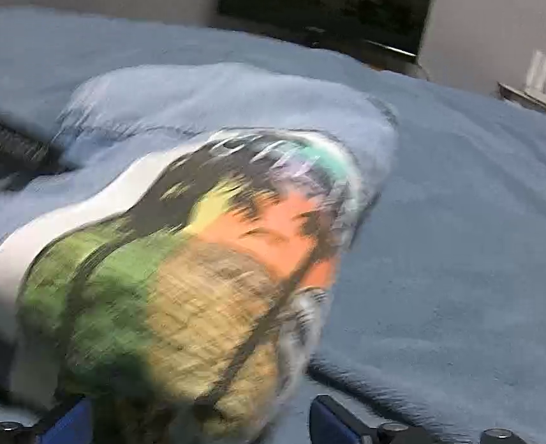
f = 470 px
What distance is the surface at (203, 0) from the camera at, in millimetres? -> Estimated at 2025 millimetres.
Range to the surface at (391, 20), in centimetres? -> The depth is 173.4 centimetres.
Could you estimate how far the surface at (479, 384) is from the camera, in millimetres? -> Approximately 205 millimetres.
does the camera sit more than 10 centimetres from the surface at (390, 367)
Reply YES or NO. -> YES
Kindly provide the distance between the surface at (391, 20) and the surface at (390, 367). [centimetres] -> Estimated: 180.3 centimetres.
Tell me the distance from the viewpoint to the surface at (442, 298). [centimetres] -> About 26.2 centimetres.
